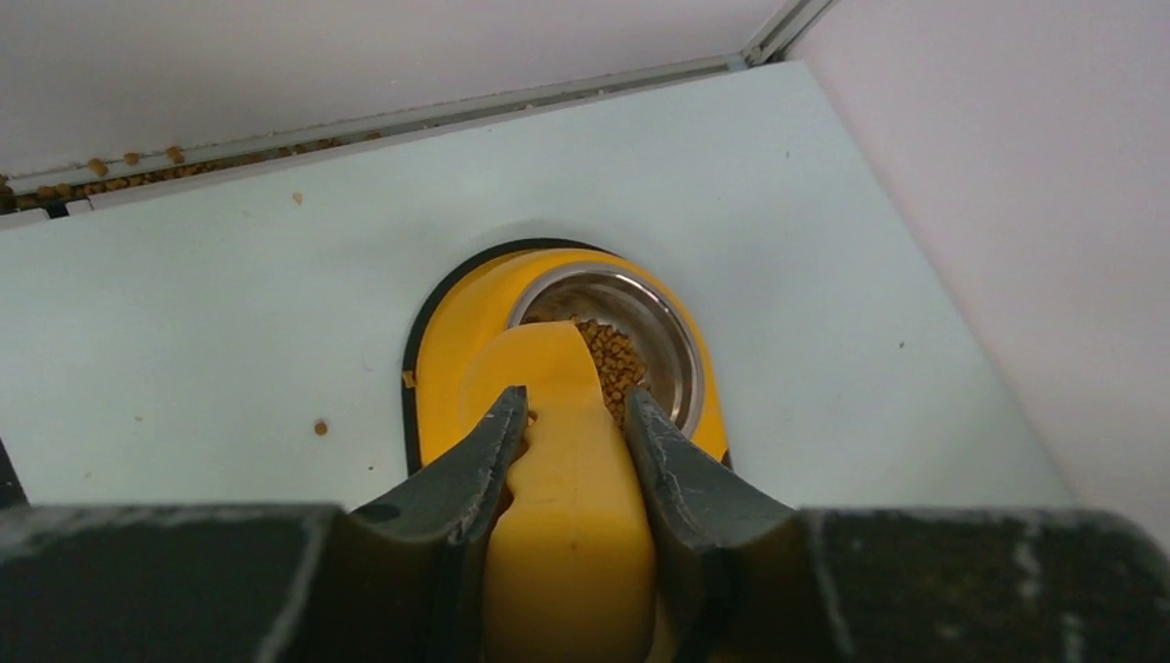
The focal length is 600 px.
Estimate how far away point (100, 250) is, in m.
0.30
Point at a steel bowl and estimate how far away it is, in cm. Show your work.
Location: (587, 290)
Edges: (536, 279), (703, 379)
Span in the image = √((703 - 536)² + (379 - 279)²) = 195 px
True span ≈ 12.4 cm
Depth = focal length × true span / span in the image = 600 × 12.4 / 195 = 38.2 cm
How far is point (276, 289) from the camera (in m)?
0.33
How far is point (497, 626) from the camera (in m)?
0.08
